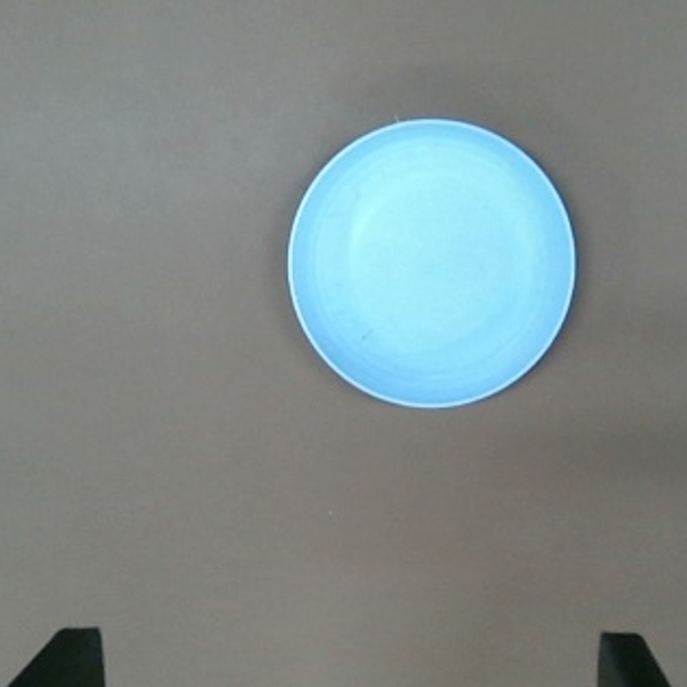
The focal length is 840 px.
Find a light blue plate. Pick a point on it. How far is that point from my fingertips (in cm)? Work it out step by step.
Where the fingertips would meet: at (350, 682), depth ≈ 16.4 cm
Light blue plate: at (432, 241), depth ≈ 59.7 cm
Forward = object depth − fingertip depth = 59.7 − 16.4 = 43.3 cm
Right of the fingertips ≈ 3.1 cm
Down from the fingertips ≈ -15.0 cm
Distance = √(forward² + right² + down²) = √(43.3² + 3.1² + (-15.0)²) = 45.9 cm
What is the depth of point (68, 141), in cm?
60.5
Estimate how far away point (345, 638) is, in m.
0.66
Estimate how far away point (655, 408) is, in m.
0.62
